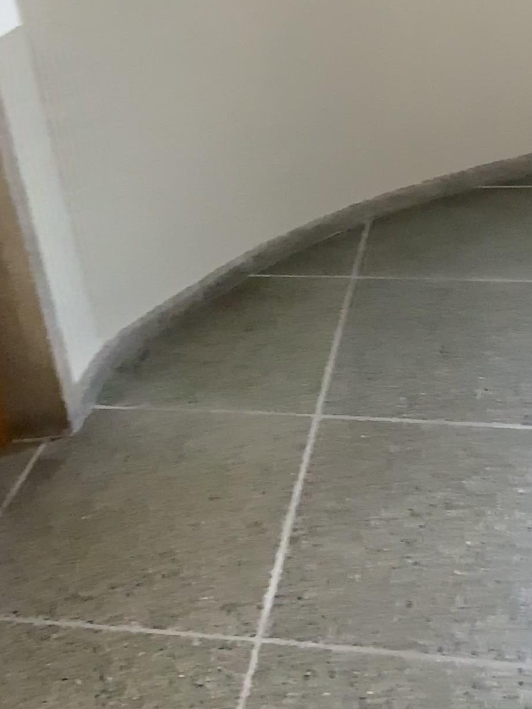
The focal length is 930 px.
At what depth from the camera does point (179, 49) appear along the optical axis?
2574mm

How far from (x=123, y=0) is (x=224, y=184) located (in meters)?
0.69

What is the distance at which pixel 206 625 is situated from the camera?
1872 mm

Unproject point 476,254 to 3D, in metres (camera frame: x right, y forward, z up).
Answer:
(0.70, 3.01, 0.33)

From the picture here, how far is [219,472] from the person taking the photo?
7.40ft

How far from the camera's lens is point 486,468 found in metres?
2.16

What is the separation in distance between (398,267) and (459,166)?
0.68m

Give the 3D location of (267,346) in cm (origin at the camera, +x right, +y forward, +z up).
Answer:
(0, 268, 3)

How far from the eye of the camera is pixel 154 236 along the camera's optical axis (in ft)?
8.97

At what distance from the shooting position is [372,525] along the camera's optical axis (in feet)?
6.74

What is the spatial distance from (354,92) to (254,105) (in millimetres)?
422

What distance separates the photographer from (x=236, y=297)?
9.60ft

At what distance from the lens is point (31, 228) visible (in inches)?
85.2

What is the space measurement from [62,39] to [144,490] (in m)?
1.11

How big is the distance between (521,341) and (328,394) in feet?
1.89

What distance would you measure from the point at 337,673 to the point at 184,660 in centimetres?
29

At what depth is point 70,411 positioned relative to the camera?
8.01ft

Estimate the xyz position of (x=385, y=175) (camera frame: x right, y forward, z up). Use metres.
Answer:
(0.43, 3.31, 0.65)
